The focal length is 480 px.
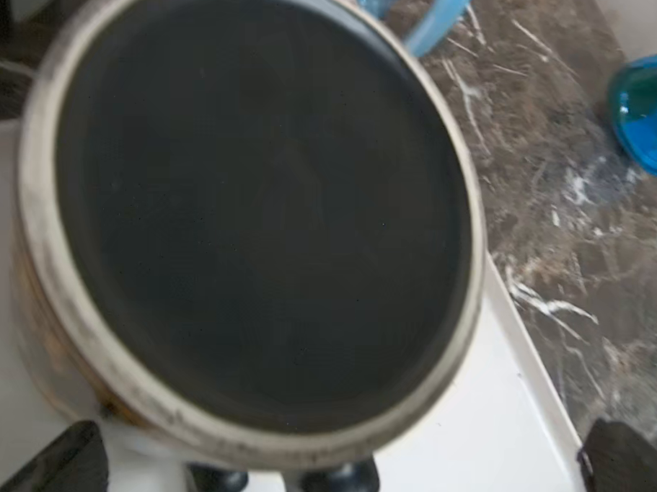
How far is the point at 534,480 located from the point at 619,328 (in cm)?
13.8

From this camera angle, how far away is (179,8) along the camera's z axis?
9.4cm

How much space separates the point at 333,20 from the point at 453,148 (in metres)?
0.044

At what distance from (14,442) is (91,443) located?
85 mm

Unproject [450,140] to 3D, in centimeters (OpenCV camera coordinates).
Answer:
(3.3, -2.7, 12.5)

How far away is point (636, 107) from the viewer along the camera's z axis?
39.3 cm

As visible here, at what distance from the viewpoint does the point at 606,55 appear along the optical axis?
1.493 feet

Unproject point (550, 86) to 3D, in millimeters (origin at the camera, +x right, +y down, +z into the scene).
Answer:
(187, -126, 386)

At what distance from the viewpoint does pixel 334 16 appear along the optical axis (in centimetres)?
11.6

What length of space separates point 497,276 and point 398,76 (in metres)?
0.173

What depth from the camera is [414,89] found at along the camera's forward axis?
123 millimetres

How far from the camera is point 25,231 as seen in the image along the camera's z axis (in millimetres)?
74

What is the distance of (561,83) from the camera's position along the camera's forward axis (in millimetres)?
397

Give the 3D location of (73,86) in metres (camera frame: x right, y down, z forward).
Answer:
(-0.042, -0.025, 0.080)

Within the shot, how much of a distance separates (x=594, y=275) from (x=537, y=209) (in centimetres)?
6.3

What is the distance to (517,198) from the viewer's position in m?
0.321

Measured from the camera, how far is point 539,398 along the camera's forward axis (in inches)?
10.71

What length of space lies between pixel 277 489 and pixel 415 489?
0.214ft
